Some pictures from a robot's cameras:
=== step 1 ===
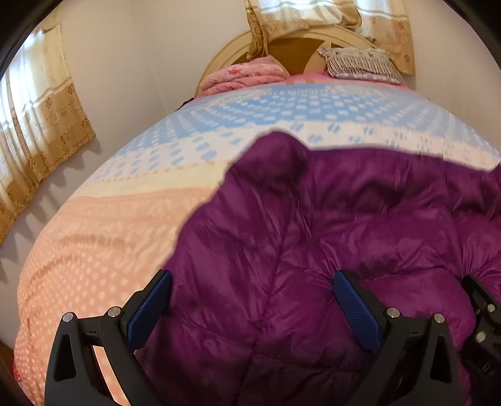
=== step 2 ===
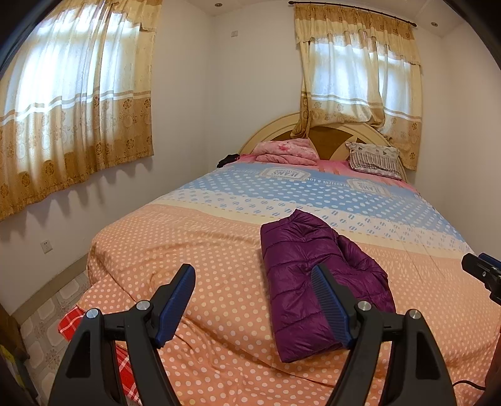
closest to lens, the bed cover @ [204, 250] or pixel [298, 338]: Pixel [298, 338].
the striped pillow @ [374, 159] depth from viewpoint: 147.3 centimeters.
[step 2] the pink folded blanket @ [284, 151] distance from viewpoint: 155.1 centimeters.
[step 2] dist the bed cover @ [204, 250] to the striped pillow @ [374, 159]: 170.4 centimeters.
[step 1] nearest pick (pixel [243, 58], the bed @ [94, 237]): The bed @ [94, 237].
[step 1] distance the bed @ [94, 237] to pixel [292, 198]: 29.1 centimeters.
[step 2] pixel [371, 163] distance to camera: 147.1 centimeters.
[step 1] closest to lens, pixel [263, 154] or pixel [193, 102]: Pixel [263, 154].
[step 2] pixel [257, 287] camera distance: 38.4 centimeters.
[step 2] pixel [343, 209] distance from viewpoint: 76.9 centimeters.
